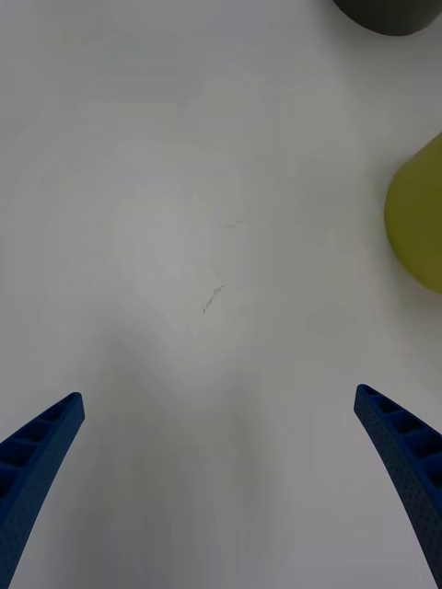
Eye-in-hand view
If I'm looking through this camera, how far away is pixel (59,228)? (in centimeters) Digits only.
28.3
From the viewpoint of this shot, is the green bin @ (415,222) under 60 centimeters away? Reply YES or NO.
YES
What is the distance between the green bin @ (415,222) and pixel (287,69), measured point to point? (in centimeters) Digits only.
19.1
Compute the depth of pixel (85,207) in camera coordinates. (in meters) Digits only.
0.290
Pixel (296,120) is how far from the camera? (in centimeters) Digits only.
34.2
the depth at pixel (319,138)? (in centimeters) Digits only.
34.4
